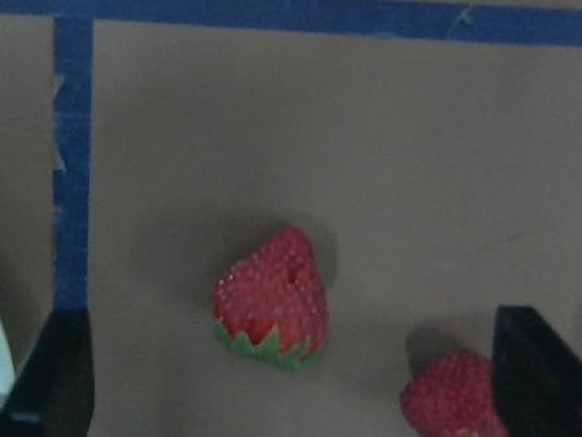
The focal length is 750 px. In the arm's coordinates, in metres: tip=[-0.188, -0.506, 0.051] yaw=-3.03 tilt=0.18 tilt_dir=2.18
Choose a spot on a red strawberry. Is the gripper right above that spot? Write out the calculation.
Red strawberry: at (268, 299)
Going straight down, the gripper lands at: (269, 241)
Gap right in the picture ≈ -0.001 m
Gap up in the picture ≈ -0.010 m
Picture right, in the arm's axes = (cos(yaw), sin(yaw)) = (cos(-3.03), sin(-3.03)) = (-0.994, -0.111)
Picture up, in the arm's axes = (-sin(yaw), cos(yaw)) = (0.111, -0.994)
Move = gap right × picture right + gap up × picture up = -0.001 × (-0.994, -0.111) + (-0.010) × (0.111, -0.994) = (0.000, 0.010) m
Goal = tip + move = (-0.188, -0.506) + (0.000, 0.010) = (-0.188, -0.496) m
Distance to move = √(0.000² + 0.010²) = 0.010 m
Lined up (within 0.02 m)? 0.010 < 0.02, so yes
